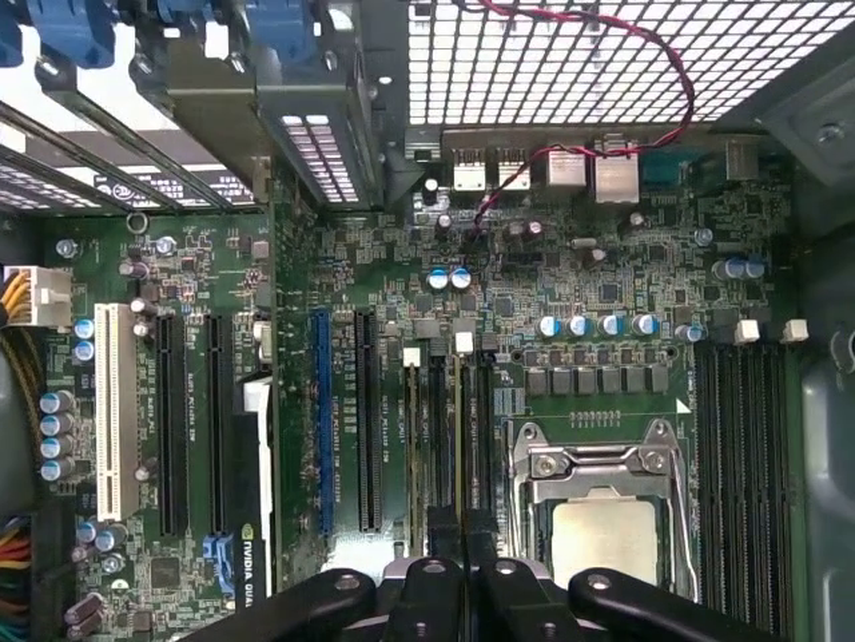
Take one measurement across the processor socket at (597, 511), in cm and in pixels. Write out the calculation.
Actual size ≈ 7.6 cm
Endpoints: (512, 514), (688, 509)
Size in pixels = sqrt((688 - 512)^2 + (514 - 509)^2) = 176 px
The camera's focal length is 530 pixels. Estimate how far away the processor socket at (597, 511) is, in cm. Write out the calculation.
Depth = focal length * actual size / size in pixels = 530 * 7.6 / 176 = 22.9 cm
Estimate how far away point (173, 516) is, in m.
0.210
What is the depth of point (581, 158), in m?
0.199
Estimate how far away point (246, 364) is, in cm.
22.1
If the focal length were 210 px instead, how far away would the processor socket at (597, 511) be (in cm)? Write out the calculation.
Depth = focal length * actual size / size in pixels = 210 * 7.6 / 176 = 9.1 cm
